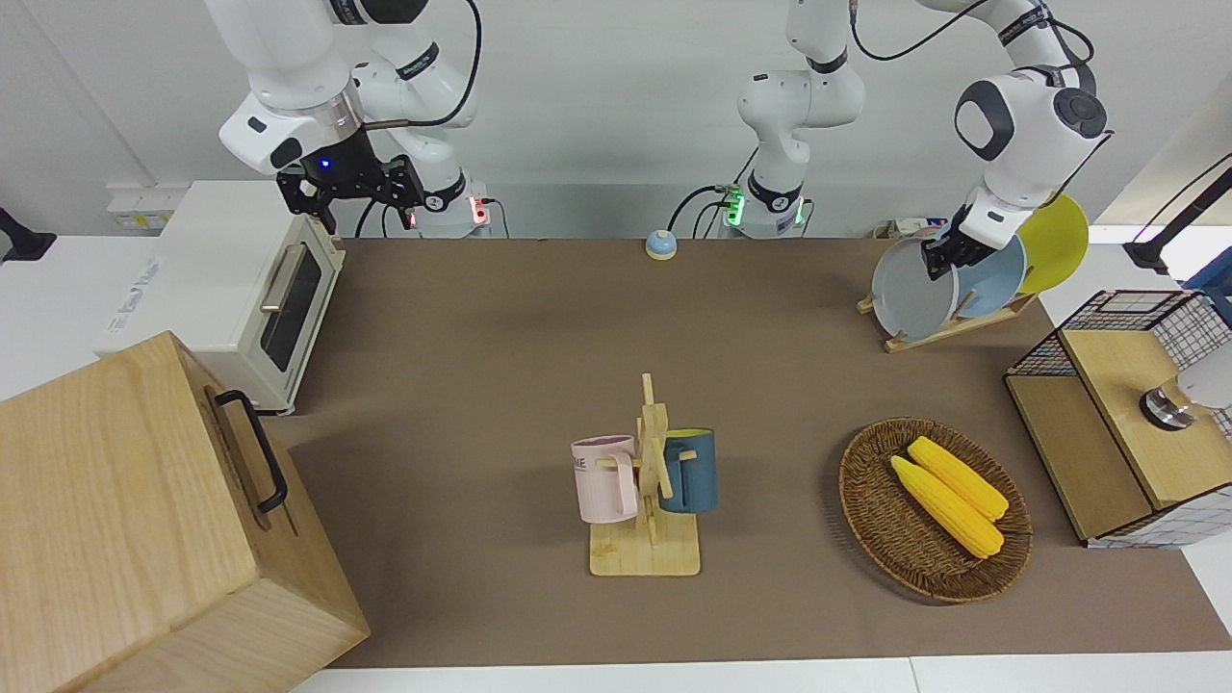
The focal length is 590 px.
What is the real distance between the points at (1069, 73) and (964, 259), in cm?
28.6
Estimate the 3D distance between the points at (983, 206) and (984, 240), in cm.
4.8
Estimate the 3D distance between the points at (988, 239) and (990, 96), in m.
0.19
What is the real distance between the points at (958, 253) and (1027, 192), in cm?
15.8
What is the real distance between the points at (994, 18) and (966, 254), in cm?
34.2
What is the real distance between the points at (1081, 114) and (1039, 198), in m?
0.12
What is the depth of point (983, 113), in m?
0.78
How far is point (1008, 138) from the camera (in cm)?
77.1
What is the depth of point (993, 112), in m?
0.78
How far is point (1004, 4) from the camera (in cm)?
82.8
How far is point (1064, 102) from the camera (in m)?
0.72
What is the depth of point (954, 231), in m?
0.91
